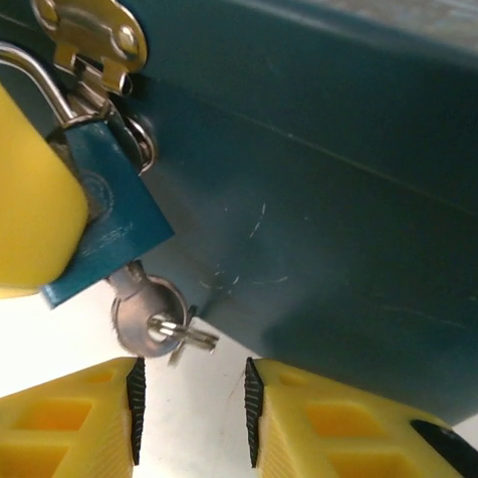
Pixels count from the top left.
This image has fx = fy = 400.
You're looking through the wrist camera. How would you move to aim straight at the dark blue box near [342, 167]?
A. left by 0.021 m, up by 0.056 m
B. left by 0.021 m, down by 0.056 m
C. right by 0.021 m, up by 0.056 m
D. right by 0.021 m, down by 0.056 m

C.

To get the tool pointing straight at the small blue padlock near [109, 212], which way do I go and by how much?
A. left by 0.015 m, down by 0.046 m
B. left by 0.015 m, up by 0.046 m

B.

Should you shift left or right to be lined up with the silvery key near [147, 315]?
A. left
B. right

A.

